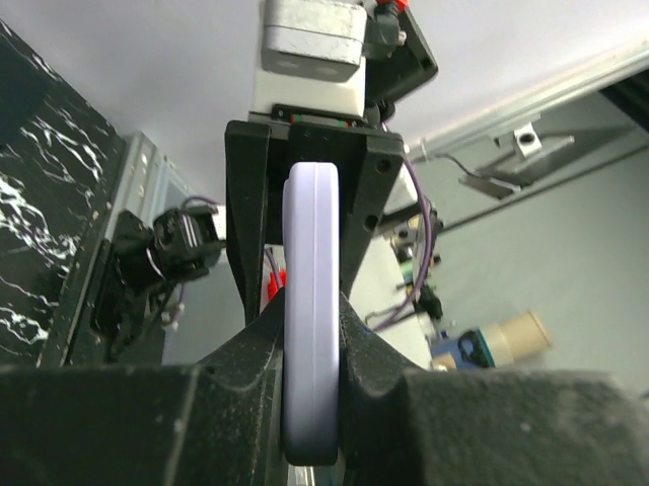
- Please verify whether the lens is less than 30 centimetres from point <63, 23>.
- no
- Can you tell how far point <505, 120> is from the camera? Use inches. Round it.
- Maybe 30 inches.
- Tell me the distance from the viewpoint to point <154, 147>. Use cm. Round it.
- Roughly 72 centimetres from the viewpoint.
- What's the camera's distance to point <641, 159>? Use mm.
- Its depth is about 2751 millimetres.
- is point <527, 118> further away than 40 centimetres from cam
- yes
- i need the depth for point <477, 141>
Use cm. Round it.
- Roughly 78 centimetres from the viewpoint.
